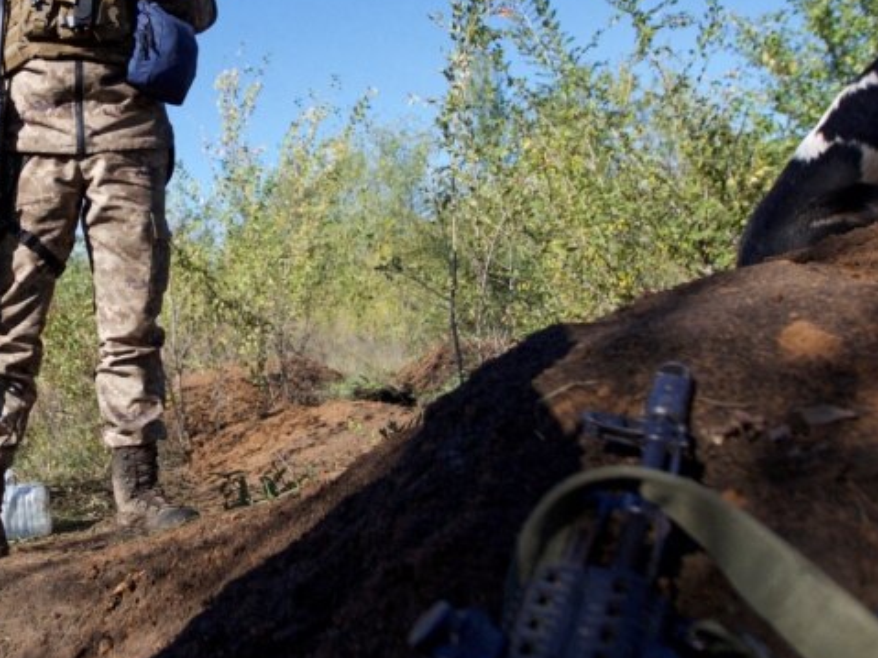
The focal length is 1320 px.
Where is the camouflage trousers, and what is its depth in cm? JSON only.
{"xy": [118, 296], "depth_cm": 287.8}
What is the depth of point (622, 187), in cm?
391.3
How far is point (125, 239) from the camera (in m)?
2.88
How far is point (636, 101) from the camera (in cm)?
389.8
